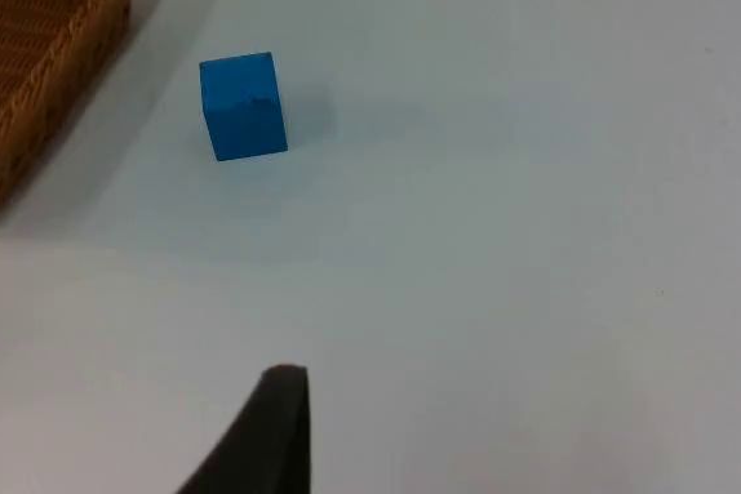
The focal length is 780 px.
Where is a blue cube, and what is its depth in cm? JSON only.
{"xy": [238, 87], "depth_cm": 51.0}
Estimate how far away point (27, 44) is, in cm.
61.3
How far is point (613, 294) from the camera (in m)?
0.45
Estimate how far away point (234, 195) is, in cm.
51.5
